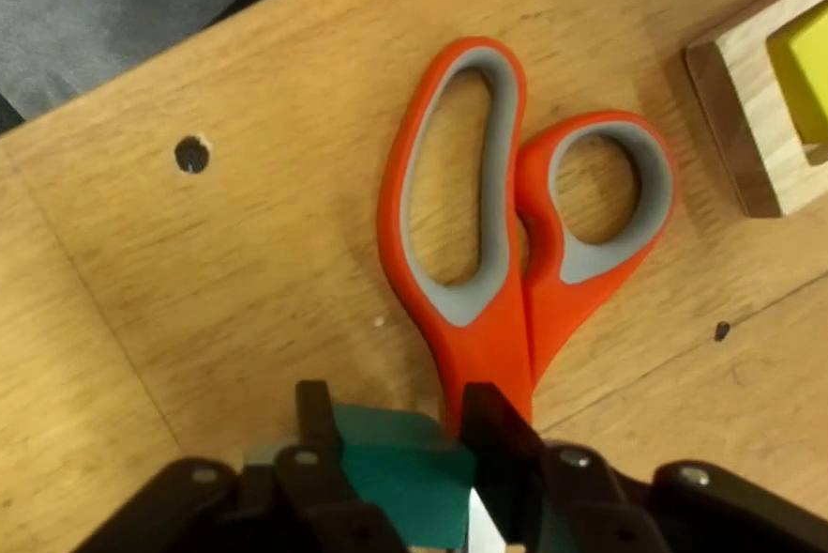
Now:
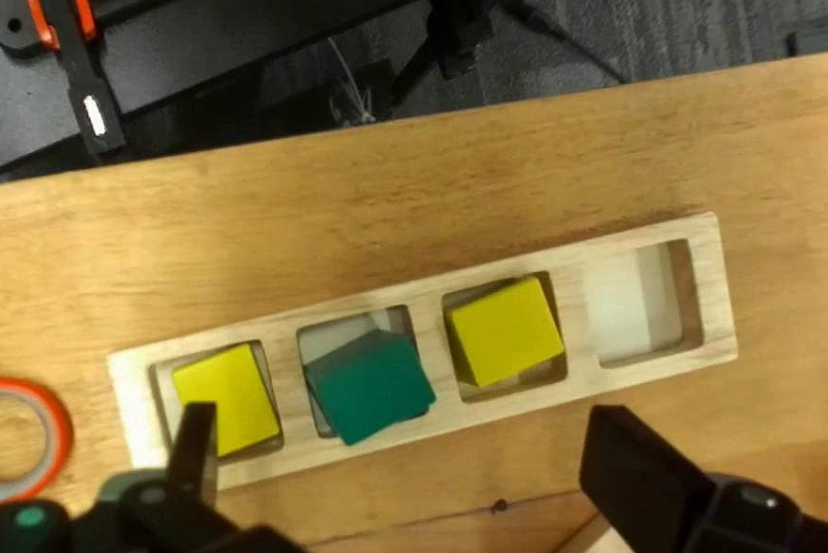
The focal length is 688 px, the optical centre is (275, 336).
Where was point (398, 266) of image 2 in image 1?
out of view
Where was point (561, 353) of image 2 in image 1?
out of view
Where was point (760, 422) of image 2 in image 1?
out of view
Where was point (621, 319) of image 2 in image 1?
out of view
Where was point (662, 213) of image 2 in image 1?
out of view
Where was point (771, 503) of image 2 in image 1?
on the gripper
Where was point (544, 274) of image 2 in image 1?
out of view
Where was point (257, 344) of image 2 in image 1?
out of view
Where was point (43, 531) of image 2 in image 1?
on the gripper
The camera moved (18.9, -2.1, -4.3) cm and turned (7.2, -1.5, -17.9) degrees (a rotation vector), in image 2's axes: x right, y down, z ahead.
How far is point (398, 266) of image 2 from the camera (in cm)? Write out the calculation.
In image 1: out of view, so can't triangulate
Depth ≈ 24.4 cm
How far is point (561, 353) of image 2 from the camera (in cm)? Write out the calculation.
In image 1: out of view, so can't triangulate
Depth ≈ 23.2 cm
